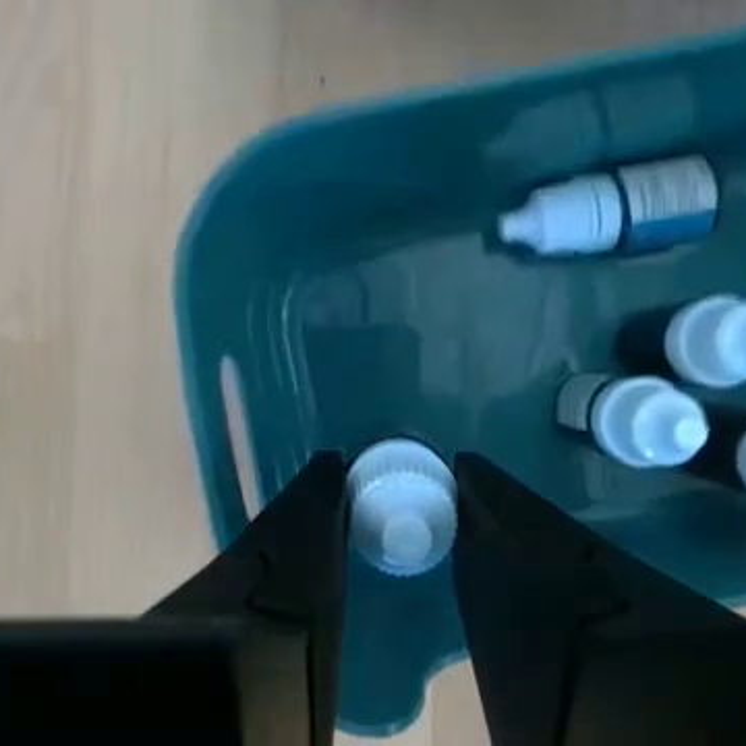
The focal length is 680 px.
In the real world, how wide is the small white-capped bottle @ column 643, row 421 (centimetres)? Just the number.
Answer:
1.7
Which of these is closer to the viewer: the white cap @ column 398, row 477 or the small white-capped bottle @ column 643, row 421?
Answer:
white cap
